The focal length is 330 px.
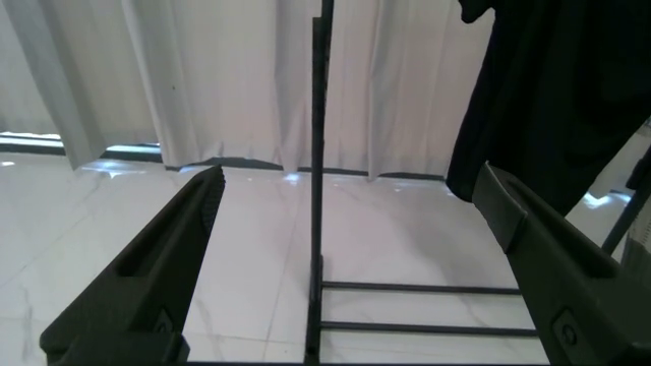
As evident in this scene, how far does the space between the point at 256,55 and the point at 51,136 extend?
1177 millimetres

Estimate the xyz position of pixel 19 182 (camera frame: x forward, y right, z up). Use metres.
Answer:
(1.398, -1.319, 0.006)

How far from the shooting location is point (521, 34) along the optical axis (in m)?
0.647

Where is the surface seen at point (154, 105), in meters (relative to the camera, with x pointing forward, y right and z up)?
(1.369, -0.715, 0.331)

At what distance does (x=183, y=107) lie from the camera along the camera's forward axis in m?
1.482

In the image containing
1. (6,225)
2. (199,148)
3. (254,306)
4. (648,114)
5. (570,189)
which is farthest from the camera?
(199,148)

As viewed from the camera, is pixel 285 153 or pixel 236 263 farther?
pixel 285 153

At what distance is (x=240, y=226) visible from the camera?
1.222 m

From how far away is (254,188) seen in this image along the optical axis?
1426 mm

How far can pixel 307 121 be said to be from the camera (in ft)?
4.908

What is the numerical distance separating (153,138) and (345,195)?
3.226 ft

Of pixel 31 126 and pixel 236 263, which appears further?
pixel 31 126

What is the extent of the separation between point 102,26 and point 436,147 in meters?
1.528

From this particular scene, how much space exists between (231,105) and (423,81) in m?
0.860

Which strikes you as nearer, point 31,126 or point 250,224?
point 250,224

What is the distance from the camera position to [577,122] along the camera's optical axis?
587 millimetres

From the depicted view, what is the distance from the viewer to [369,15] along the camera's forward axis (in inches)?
50.27

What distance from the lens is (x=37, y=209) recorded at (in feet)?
4.103

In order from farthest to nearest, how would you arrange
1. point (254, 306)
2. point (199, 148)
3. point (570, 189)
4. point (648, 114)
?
1. point (199, 148)
2. point (254, 306)
3. point (570, 189)
4. point (648, 114)

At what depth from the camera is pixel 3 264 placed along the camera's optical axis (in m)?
1.010

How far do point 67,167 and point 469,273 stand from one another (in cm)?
176.9

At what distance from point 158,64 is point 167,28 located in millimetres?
146

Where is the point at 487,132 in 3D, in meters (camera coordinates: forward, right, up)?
(0.721, 0.359, 0.113)
